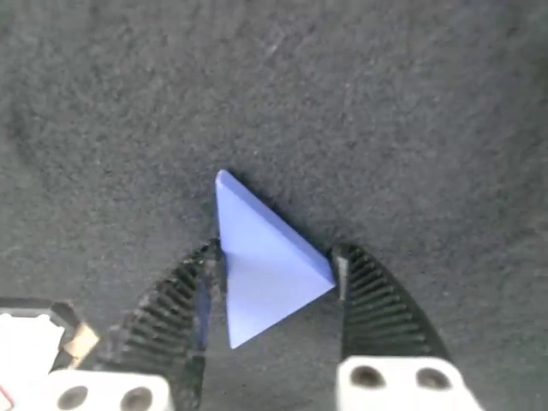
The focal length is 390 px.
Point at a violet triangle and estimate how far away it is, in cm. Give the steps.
Location: (261, 257)
Edge pixels: (226, 259), (317, 250)
Apparent size = √((317 − 226)² + (259 − 250)²) = 91 px
Physical size ≈ 3.0 cm
Distance = focal length × physical size / apparent size = 390 × 3.0 / 91 = 12.9 cm
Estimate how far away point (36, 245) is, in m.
0.135
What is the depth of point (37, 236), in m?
0.133
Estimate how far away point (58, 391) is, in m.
0.074
